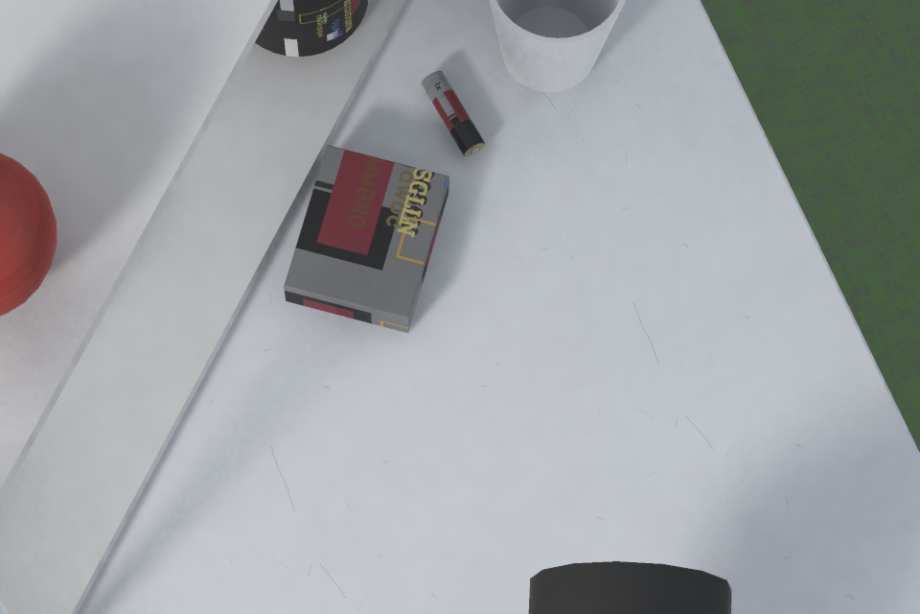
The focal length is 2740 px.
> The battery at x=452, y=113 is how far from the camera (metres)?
~1.54 m
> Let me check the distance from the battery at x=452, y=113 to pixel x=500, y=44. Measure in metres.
~0.05 m
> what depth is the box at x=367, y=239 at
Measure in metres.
~1.51 m
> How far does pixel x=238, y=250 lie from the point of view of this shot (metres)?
~1.52 m
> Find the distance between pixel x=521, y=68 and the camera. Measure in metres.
~1.53 m
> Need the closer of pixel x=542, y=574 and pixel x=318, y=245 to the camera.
pixel x=542, y=574
